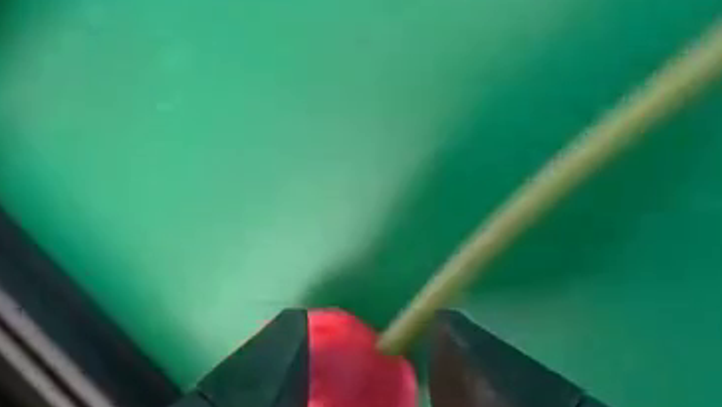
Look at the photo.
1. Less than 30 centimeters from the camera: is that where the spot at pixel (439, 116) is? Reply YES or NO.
YES.
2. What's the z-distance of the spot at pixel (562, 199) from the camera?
It's roughly 10.8 centimeters from the lens.
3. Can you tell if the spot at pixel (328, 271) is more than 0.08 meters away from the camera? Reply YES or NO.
YES.
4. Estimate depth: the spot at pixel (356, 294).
The depth is 13.2 centimeters.
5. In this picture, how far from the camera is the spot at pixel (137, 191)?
Estimated at 14.5 centimeters.
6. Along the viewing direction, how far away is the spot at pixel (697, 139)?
Close to 9.8 centimeters.
